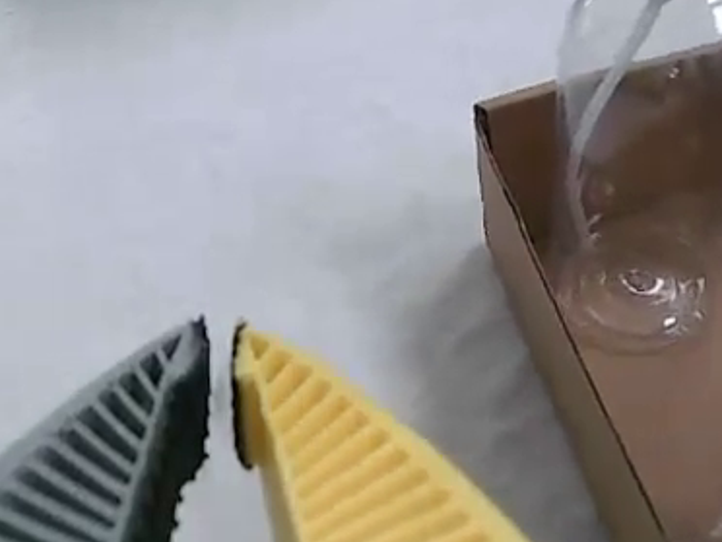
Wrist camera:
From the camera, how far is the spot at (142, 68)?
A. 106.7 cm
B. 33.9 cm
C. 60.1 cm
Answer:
B. 33.9 cm
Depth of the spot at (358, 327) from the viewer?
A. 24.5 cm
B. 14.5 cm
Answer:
A. 24.5 cm
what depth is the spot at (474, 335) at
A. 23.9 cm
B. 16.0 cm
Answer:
A. 23.9 cm
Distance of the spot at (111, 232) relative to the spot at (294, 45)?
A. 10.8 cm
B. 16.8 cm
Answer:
A. 10.8 cm
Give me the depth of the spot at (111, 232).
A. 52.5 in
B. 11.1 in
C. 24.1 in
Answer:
B. 11.1 in
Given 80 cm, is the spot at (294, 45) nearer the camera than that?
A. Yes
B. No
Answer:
A. Yes
